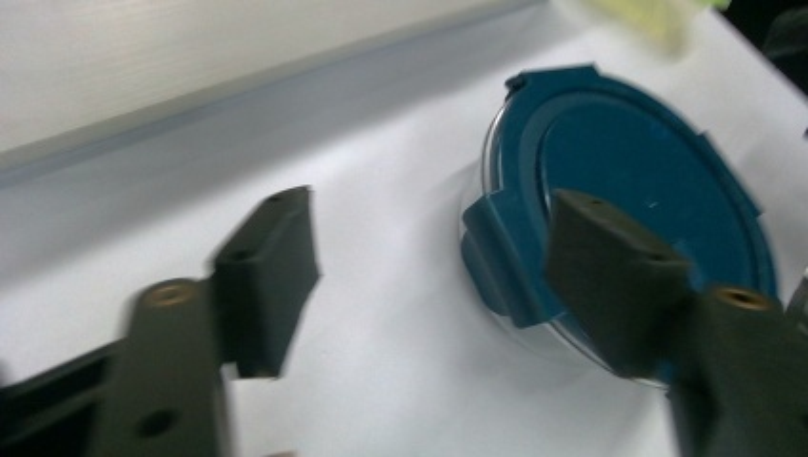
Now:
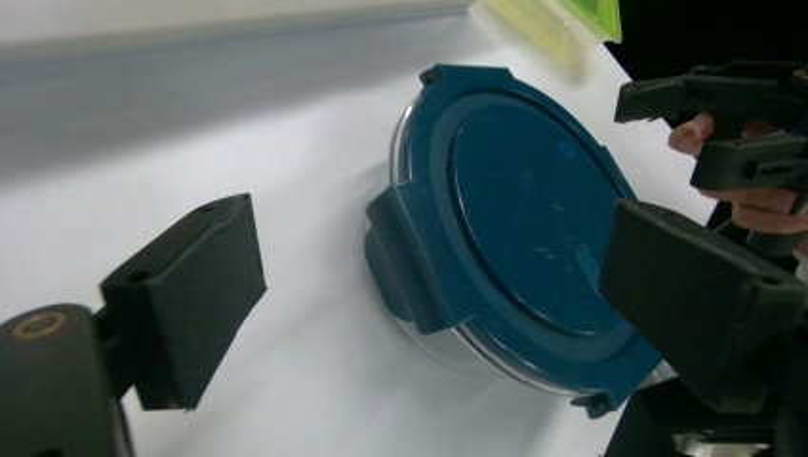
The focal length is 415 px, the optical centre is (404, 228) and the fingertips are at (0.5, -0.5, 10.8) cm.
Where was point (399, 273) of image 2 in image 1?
[496, 274]
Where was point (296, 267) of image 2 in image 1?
[398, 266]
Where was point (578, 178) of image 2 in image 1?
[674, 170]
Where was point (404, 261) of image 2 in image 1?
[501, 264]
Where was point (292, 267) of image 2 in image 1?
[395, 266]
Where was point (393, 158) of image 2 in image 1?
[484, 168]
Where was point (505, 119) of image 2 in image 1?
[594, 116]
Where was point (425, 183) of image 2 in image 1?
[516, 190]
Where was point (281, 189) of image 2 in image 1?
[381, 195]
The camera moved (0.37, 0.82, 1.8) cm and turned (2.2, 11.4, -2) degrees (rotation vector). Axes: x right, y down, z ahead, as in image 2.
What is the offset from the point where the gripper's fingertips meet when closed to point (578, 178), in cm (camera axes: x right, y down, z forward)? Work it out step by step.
Same point in image 1: (674, 170)
Lens distortion: small
Corrected for the turn = (674, 170) rotated by (-2.2, -11.4, 2) degrees = (569, 198)
Parallax in y = 198 - 178 = 20 px
Pixels from centre = 198 - 228 = -30 px
Depth = (focal length * move down - pixels from centre * move ahead) / parallax = (415 * 0.82 - (-30) * 1.8) / 20 = (340.3 - (-54)) / 20 = 394.3 / 20 = 19.7 cm
Right of the camera = (x - centre x) * depth / focal length = (578 - 404) * 19.7 / 415 = 8.3 cm
Down from the camera = (y - centre y) * depth / focal length = (178 - 228) * 19.7 / 415 = -2.4 cm
Offset = (right, down, depth) - fingertips = (8.3, -2.4, 19.7) - (0.5, -0.5, 10.8) = (7.8, -1.9, 8.9) cm
Between the fingers? no
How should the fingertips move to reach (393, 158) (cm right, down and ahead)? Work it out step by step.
Same point in image 1: (484, 168)
Lens distortion: small
Corrected for the turn = (484, 168) rotated by (-2.2, -11.4, 2) degrees = (402, 187)
Parallax in y = 187 - 158 = 29 px
Pixels from centre = 187 - 228 = -41 px
Depth = (focal length * move down - pixels from centre * move ahead) / parallax = (415 * 0.82 - (-41) * 1.8) / 29 = (340.3 - (-73.8)) / 29 = 414.1 / 29 = 14.3 cm
Right of the camera = (x - centre x) * depth / focal length = (393 - 404) * 14.3 / 415 = -0.4 cm
Down from the camera = (y - centre y) * depth / focal length = (158 - 228) * 14.3 / 415 = -2.4 cm
Offset = (right, down, depth) - fingertips = (-0.4, -2.4, 14.3) - (0.5, -0.5, 10.8) = (-0.9, -1.9, 3.5) cm
Between the fingers? no
